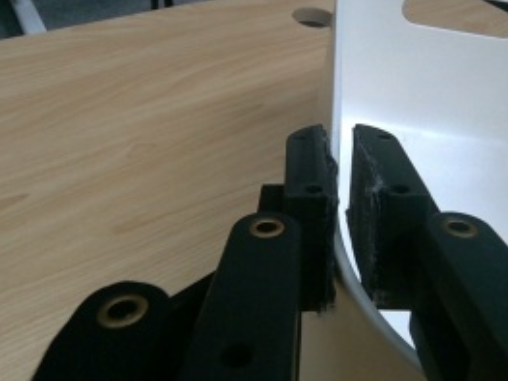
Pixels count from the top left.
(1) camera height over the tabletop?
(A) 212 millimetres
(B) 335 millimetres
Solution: A
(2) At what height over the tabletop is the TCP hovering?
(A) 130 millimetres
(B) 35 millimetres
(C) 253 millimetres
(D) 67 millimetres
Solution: A
